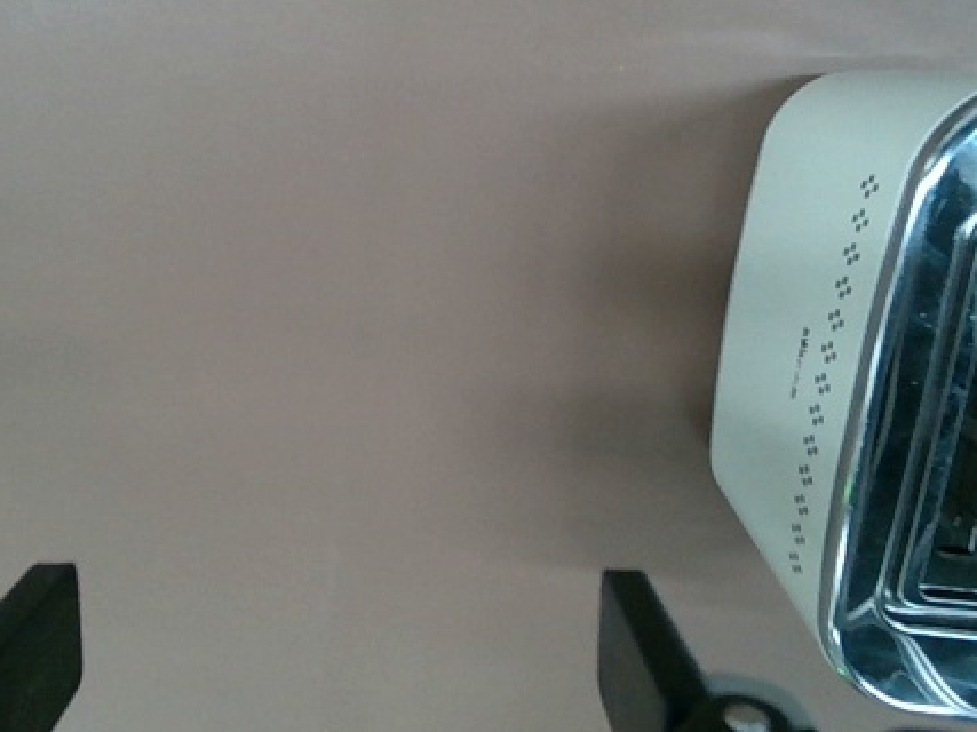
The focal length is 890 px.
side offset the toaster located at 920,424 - 19.7 centimeters to the right
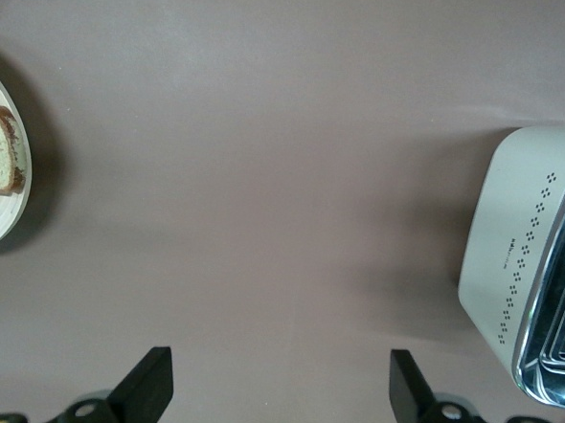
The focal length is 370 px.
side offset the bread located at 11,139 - 32.5 centimeters to the left
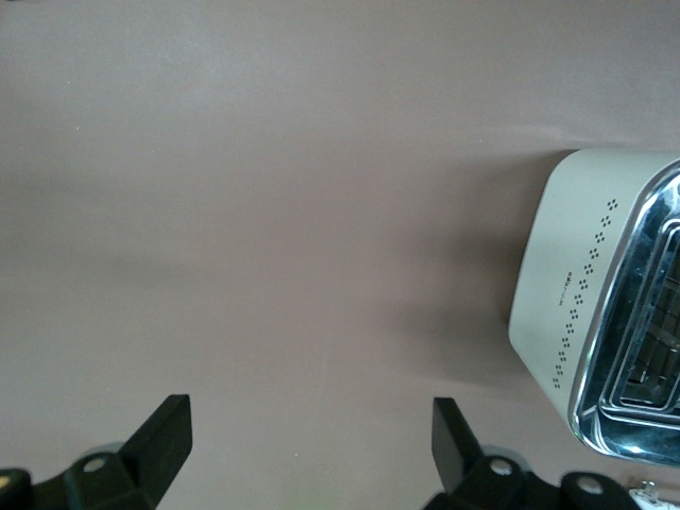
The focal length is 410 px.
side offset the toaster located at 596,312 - 20.6 centimeters to the right
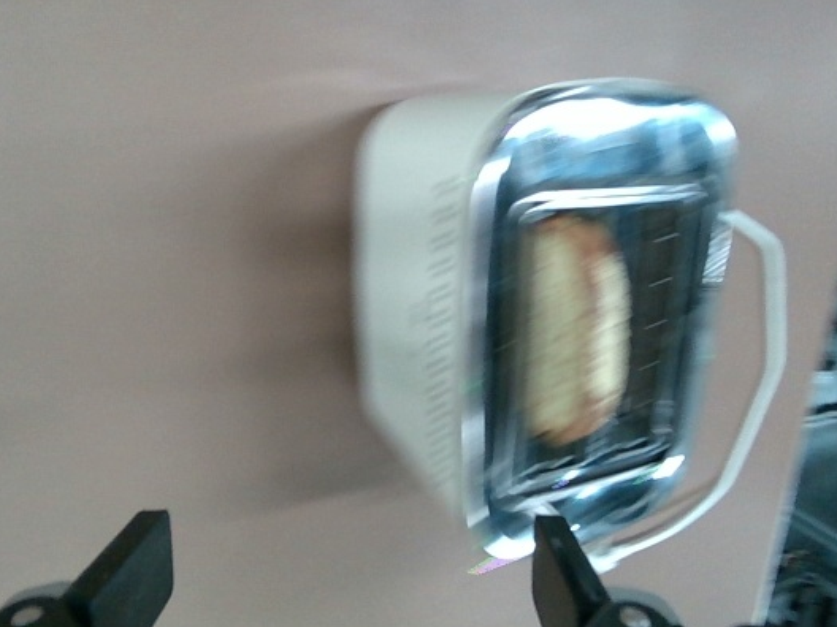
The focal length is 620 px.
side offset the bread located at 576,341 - 10.0 centimeters to the right
